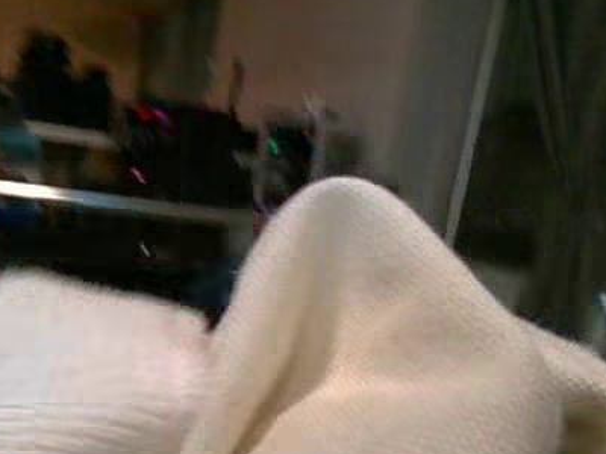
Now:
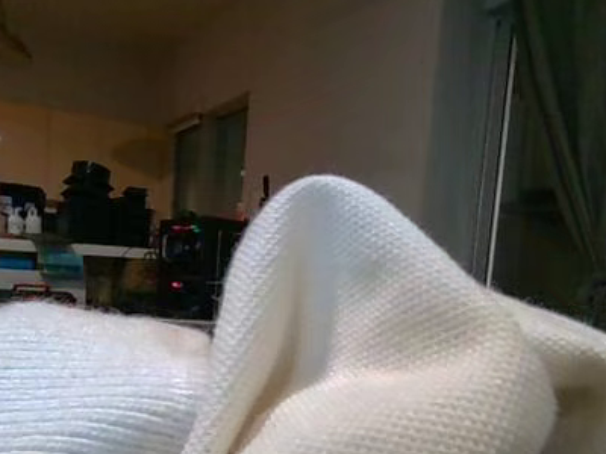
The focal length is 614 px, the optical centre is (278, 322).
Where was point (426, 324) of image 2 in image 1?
moved
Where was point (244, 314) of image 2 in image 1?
moved
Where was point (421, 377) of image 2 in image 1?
moved
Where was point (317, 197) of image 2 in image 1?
moved
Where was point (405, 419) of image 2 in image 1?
moved
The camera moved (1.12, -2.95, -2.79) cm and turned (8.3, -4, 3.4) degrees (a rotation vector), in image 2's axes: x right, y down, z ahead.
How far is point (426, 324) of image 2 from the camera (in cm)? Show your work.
Match in image 1: it moved, so can't triangulate
Estimated depth ≈ 6.6 cm
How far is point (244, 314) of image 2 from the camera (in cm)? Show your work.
Match in image 1: it moved, so can't triangulate
Estimated depth ≈ 7.1 cm
